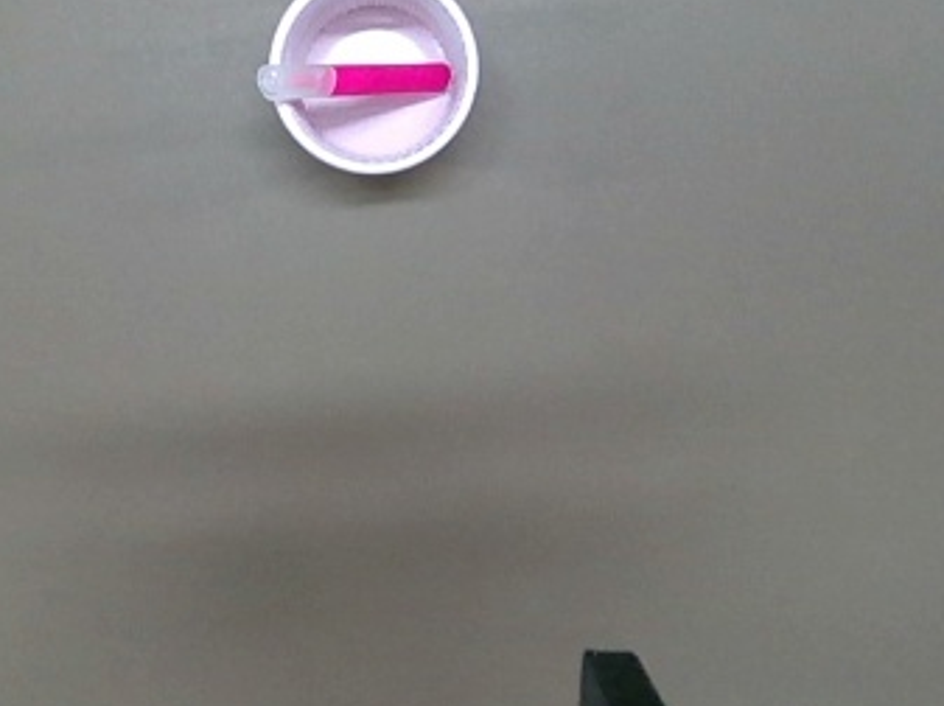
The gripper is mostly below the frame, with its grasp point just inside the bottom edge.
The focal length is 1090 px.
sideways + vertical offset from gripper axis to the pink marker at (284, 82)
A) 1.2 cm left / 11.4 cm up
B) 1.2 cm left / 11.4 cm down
A) 1.2 cm left / 11.4 cm up
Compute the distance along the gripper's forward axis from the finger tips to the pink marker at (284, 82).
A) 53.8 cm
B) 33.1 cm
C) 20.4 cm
B) 33.1 cm
